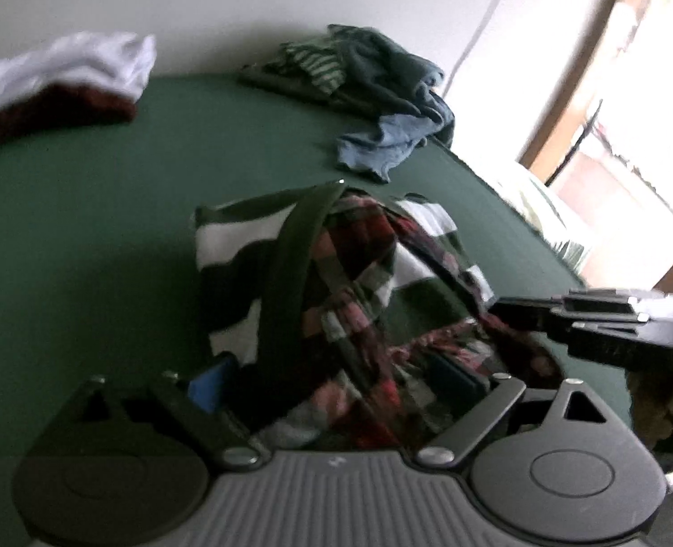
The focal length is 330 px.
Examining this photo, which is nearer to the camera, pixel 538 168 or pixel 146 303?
pixel 146 303

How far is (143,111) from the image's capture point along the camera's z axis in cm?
35.7

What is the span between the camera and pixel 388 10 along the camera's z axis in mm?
558

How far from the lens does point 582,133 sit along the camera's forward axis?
126.5cm

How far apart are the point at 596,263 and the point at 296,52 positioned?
2560 millimetres

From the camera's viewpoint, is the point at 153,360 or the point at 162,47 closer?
the point at 153,360

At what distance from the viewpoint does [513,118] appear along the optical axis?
3.445 feet

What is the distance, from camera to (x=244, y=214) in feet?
0.604

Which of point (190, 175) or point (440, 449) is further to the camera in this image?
point (190, 175)

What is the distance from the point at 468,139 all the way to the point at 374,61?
26.30 inches

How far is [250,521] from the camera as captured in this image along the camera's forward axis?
4.2cm

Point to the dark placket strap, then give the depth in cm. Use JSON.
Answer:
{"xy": [285, 284], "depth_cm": 16.0}

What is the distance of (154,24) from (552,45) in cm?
126.1

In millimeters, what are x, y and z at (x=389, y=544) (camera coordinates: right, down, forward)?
(8, 41, 38)

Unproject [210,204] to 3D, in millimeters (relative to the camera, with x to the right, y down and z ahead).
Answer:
(-108, -59, 269)

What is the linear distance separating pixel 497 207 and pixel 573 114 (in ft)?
4.106

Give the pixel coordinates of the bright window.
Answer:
(621, 91)

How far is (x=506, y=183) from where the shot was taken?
2.934ft

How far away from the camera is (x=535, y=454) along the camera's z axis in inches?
2.11
